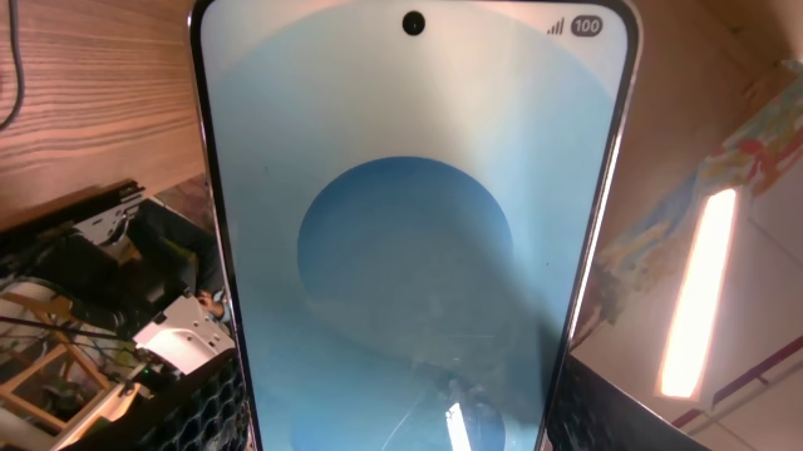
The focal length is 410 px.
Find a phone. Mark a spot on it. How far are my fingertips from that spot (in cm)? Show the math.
Where the fingertips would meet: at (398, 370), depth ≈ 9.5 cm
Phone: at (410, 118), depth ≈ 6.8 cm
Ahead = object depth - fingertip depth = 6.8 - 9.5 = -2.7 cm
Right of the fingertips ≈ 0.2 cm
Down from the fingertips ≈ -5.2 cm
Straight-line distance = √(ahead² + right² + down²) = √((-2.7)² + 0.2² + (-5.2)²) = 5.9 cm
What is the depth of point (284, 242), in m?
0.077
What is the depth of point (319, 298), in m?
0.081
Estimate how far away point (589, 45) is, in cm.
6.3
